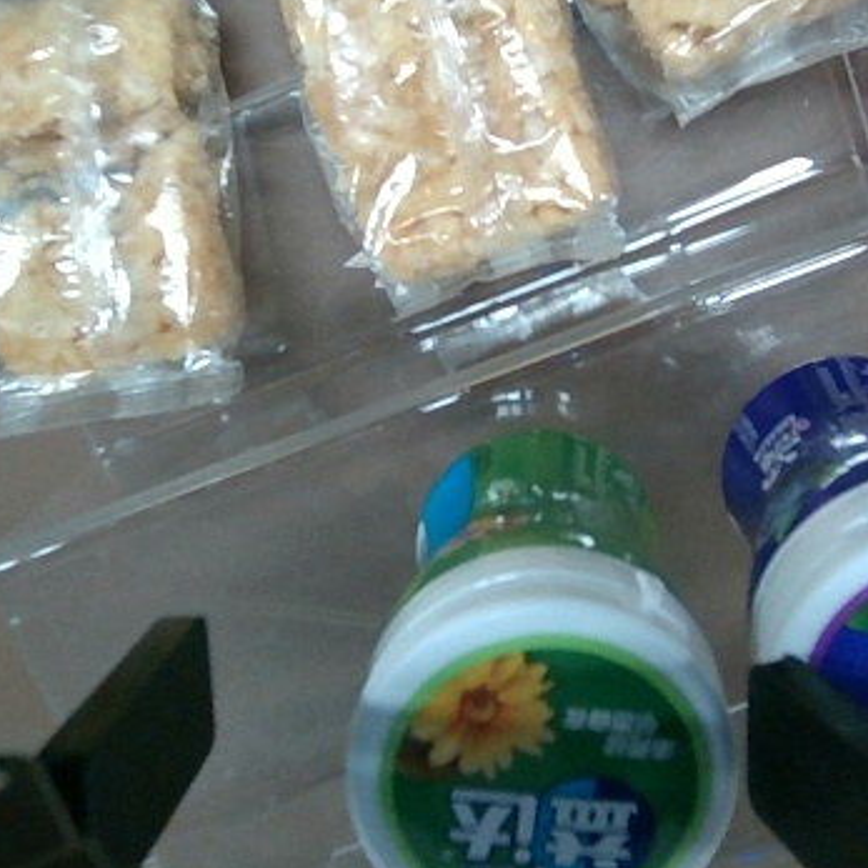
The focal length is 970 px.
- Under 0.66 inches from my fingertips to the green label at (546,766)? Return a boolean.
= false
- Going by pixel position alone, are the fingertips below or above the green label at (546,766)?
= above
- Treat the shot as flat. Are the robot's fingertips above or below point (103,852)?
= above
